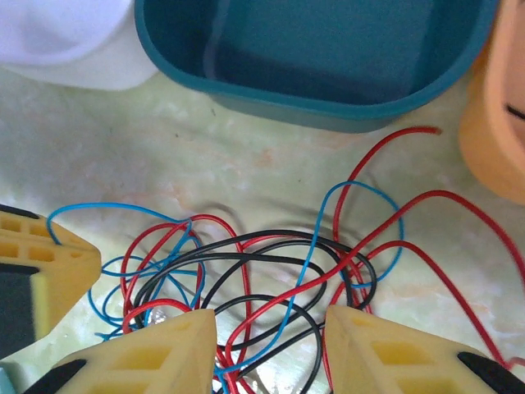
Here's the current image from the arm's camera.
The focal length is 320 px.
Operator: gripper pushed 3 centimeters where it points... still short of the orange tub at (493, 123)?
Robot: Yes
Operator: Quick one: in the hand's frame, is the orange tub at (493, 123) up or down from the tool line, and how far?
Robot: It's 47 millimeters up.
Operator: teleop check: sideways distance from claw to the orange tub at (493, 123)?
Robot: Roughly 87 millimeters right.
